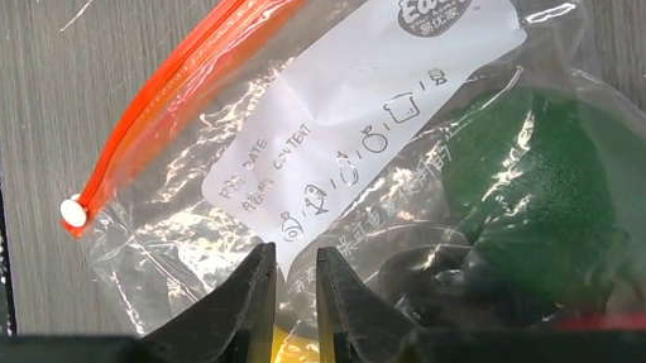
[request] I want a half-size crop that excludes the white slider. Which half do I discard, right or left?
[reply] left
[request] A gripper heading camera-left to come level with the white slider halts here. Which error is this, stopped short or overshot?
[reply] stopped short
